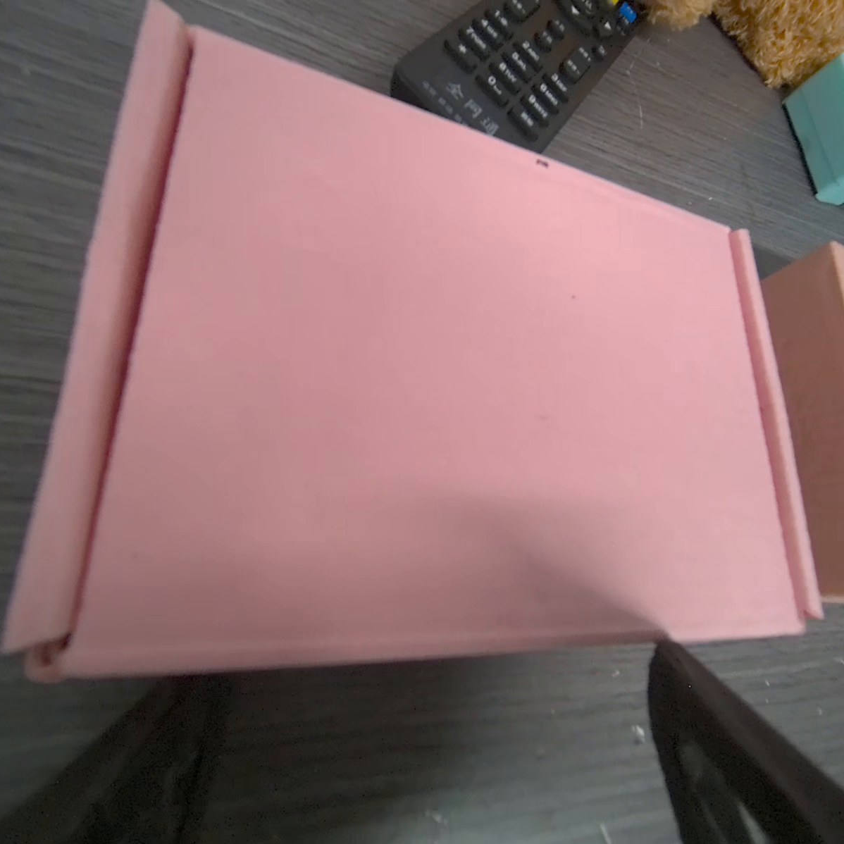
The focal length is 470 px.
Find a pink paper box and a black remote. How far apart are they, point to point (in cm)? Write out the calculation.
Pink paper box: at (423, 418), depth ≈ 9.1 cm
Black remote: at (507, 72), depth ≈ 14.8 cm
Difference across the image ≈ 10.2 cm
Depth difference = 14.8 - 9.1 = 5.7 cm
Distance = √(difference across the image² + depth difference²) = √(10.2² + 5.7²) = 11.7 cm
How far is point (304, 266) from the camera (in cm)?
9.1
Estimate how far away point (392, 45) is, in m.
0.163
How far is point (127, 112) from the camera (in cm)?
8.2
